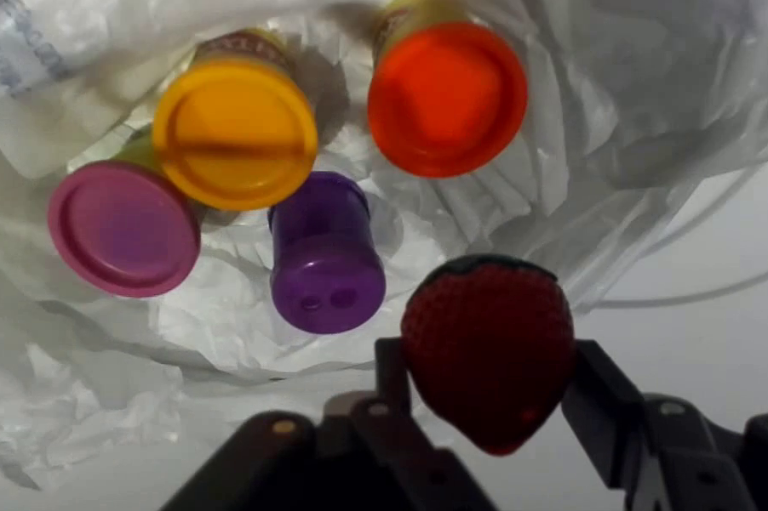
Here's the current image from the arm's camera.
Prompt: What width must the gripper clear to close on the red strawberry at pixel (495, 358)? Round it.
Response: 0.05 m.

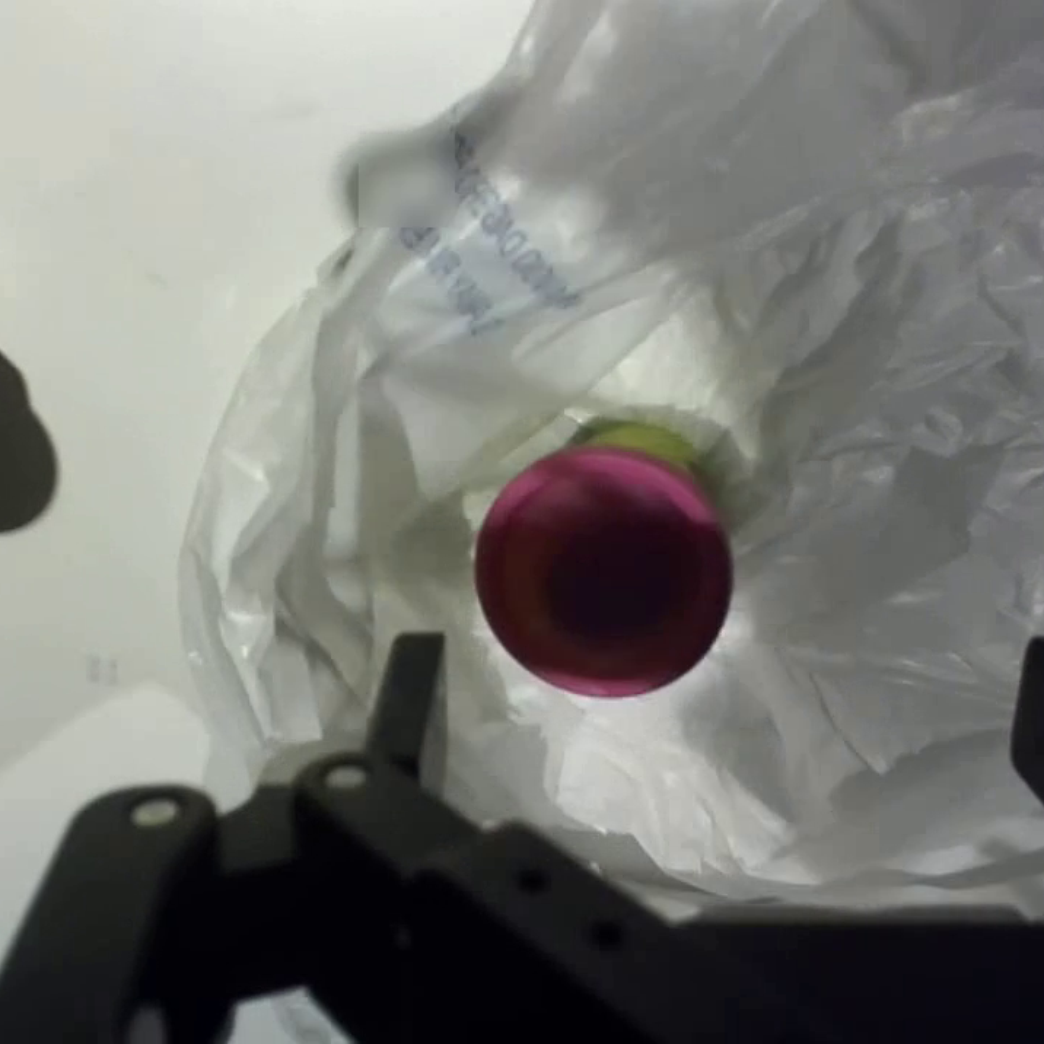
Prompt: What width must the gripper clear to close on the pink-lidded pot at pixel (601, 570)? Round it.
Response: 0.05 m.

